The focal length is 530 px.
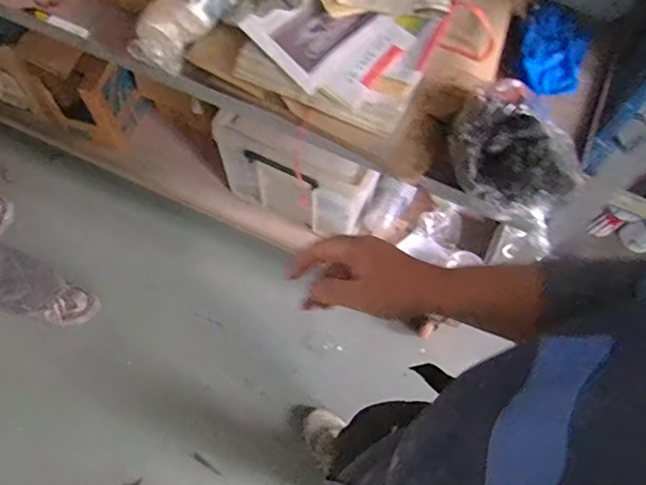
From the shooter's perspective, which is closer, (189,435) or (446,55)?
(446,55)

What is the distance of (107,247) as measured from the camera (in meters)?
1.428

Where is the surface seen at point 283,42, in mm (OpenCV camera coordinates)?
(-60, -303, 796)

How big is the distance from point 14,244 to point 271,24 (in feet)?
3.331

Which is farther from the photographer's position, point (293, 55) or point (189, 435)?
point (189, 435)

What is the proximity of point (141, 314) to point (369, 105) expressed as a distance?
913mm

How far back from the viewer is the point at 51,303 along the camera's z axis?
1.343 metres

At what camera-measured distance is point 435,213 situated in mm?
1333

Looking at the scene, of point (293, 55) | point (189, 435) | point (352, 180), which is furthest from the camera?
point (189, 435)

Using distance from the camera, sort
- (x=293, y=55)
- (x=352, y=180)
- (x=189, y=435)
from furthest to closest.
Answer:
1. (x=189, y=435)
2. (x=352, y=180)
3. (x=293, y=55)

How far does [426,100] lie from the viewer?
2.608 ft

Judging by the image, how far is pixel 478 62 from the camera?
0.845 m

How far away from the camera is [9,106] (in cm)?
138.4

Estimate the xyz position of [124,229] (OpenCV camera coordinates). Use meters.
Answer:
(-0.556, -0.037, 1.469)

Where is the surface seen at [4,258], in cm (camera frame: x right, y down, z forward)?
(-69.9, 3.5, 115.3)

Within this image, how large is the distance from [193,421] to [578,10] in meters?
1.239

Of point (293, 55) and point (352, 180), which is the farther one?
point (352, 180)

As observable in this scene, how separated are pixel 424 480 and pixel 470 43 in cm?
73.4

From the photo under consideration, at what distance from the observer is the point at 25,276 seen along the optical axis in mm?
1222

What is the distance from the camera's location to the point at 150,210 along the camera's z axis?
1510 mm

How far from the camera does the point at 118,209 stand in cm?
152.6

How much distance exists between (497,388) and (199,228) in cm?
121.6

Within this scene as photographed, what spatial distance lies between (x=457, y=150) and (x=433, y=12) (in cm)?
22.3
